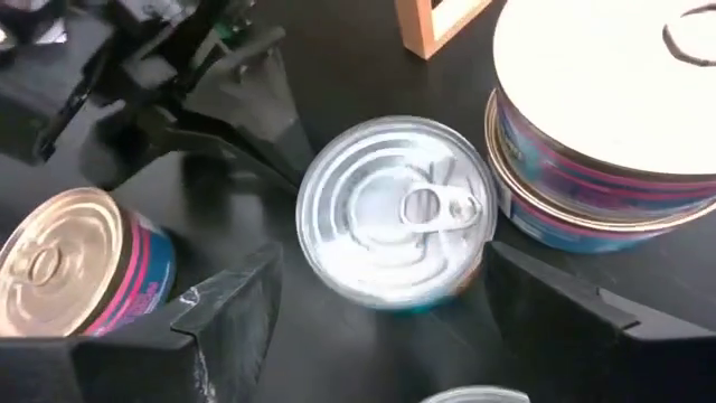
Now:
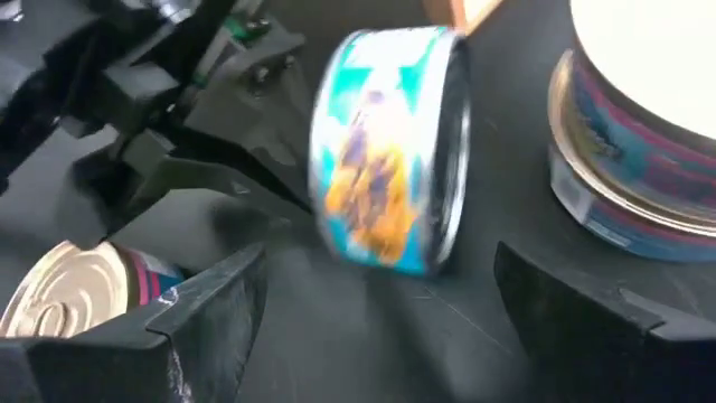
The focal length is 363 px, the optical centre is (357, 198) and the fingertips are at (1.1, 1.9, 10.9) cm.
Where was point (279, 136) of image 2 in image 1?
[258, 116]
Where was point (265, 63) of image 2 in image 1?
[246, 61]
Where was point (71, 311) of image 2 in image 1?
[65, 256]
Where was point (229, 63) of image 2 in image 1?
[217, 64]
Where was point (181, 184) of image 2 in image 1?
[181, 147]
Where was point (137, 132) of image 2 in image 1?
[145, 106]
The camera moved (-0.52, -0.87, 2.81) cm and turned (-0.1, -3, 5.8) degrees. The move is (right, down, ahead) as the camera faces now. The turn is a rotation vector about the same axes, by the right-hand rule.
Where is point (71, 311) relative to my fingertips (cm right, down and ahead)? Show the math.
Same point in image 1: (65, 256)
Lens distortion: small
Without the rotation = (65, 256) rotated by (0.1, 3, -5.8) degrees = (102, 280)
Disparity in x = 102 − 71 = 31 px
Pixels from centre = 102 − 357 = -255 px
Depth = (focal length × move right − pixels from centre × move ahead) / disparity = (363 × (-0.52) − (-255) × 2.81) / 31 = (-188.76 − (-716.55)) / 31 = 527.79 / 31 = 17.0 cm
Right of the camera ≈ -13.6 cm
Down from the camera ≈ 5.4 cm
From the fingertips = (right, down, depth) − fingertips = (-13.6, 5.4, 17.0) − (1.1, 1.9, 10.9) = (-14.7, 3.5, 6.1) cm
If I closed now, would that point be between the fingertips? no
